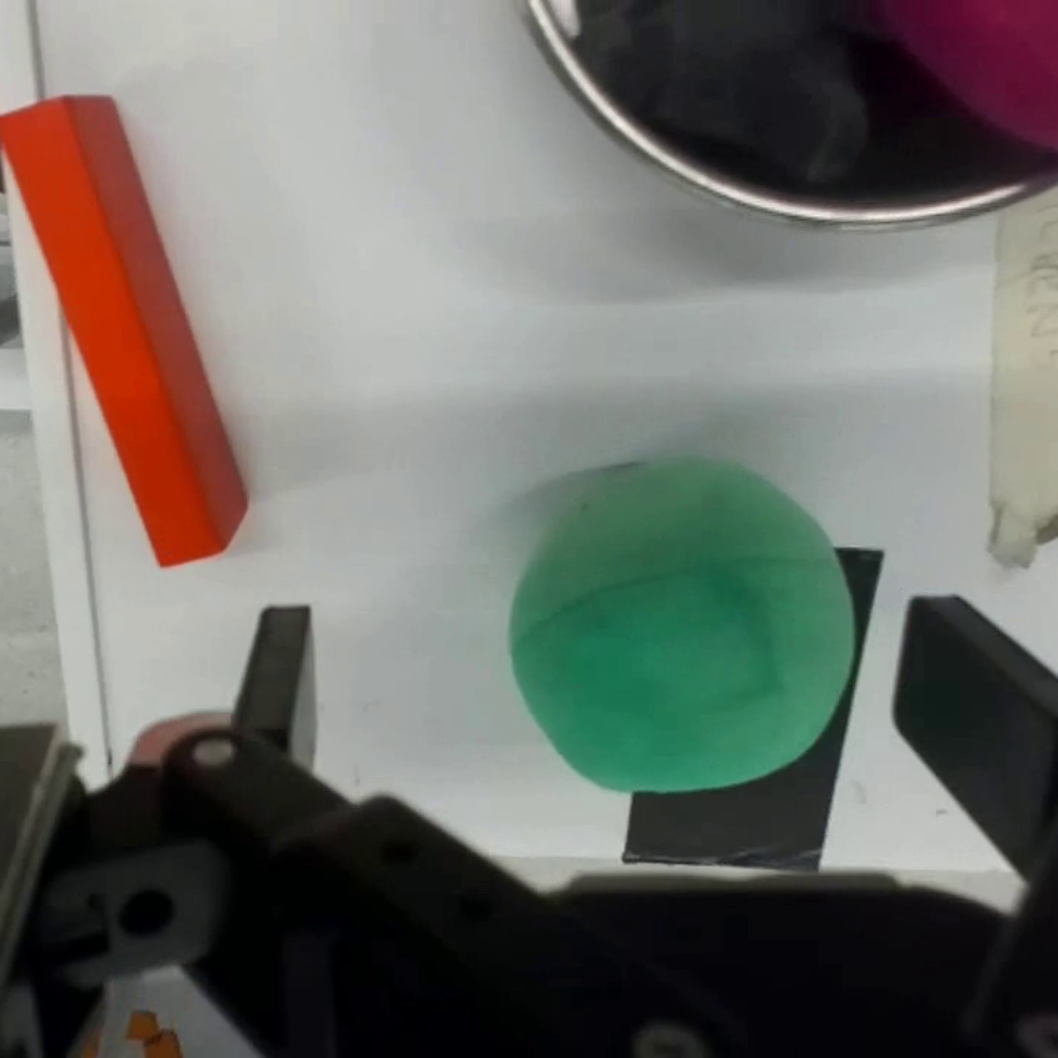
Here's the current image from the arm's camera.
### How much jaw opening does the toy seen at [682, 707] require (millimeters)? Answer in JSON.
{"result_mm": 65}

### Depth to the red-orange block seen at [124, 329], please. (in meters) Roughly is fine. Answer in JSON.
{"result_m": 0.20}

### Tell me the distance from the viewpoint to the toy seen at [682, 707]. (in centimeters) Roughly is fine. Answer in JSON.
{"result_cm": 19}

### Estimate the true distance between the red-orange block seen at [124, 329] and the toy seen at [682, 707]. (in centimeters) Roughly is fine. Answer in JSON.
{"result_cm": 12}

